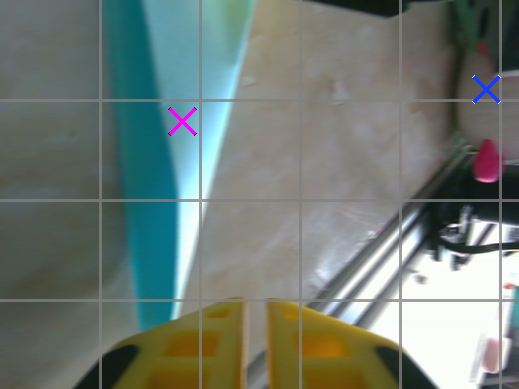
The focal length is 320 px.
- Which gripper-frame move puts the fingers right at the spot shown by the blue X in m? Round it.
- Head 0.18m right, 0.04m up and 0.19m forward.
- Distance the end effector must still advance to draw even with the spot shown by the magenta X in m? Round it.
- 0.04m.
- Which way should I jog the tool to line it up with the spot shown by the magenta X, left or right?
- I'm going with left.
